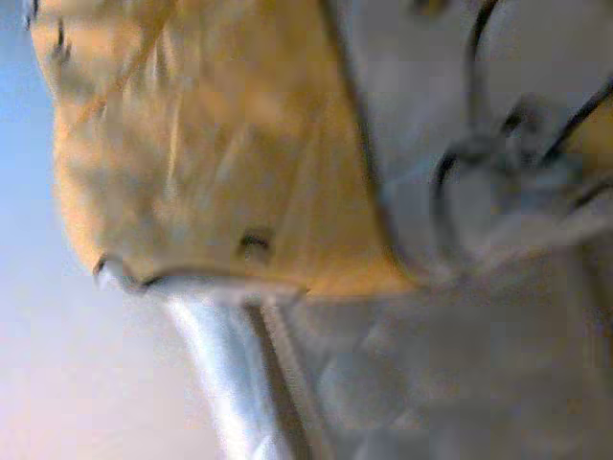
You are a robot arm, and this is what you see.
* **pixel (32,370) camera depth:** 31.7 centimeters
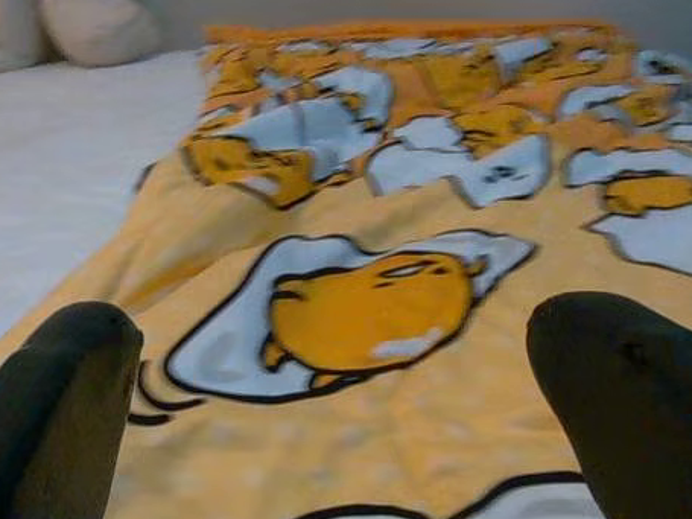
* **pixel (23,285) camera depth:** 47.6 centimeters
